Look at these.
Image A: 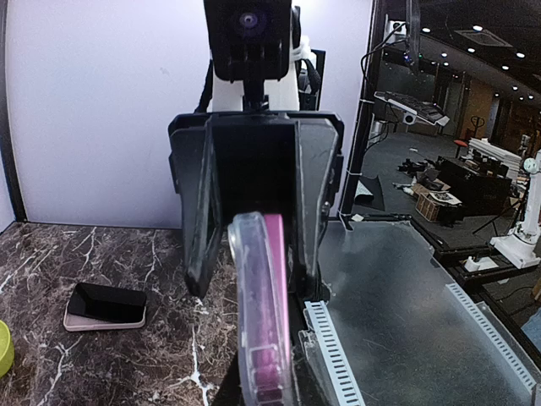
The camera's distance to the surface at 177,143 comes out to 5.4 in.
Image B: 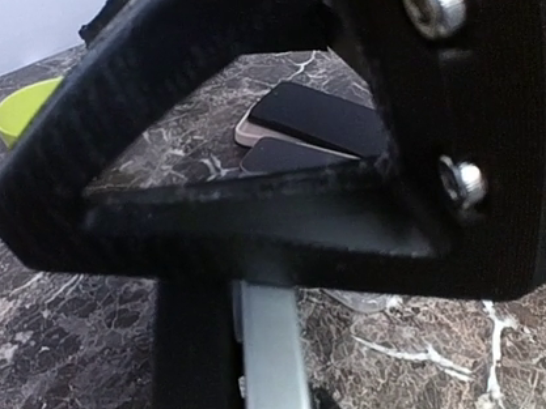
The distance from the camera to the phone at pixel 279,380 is 2.5 in.
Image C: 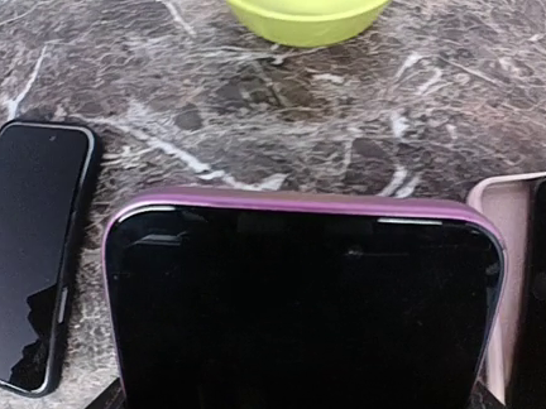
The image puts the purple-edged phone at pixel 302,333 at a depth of 3.1 in.
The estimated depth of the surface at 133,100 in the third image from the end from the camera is 25.0 in.
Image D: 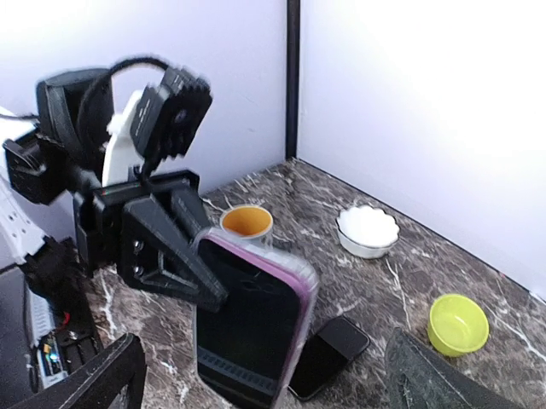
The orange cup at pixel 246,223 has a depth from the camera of 20.5 in.
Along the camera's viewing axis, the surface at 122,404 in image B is 7.7 in out.
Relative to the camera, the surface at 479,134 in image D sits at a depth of 19.2 in.
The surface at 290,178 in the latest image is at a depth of 32.6 in.
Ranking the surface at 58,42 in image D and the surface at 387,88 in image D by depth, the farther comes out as the surface at 387,88 in image D.
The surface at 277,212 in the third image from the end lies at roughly 2.4 in from the camera.
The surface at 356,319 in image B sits 9.9 in from the camera.
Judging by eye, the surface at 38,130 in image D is 9.1 in from the camera.
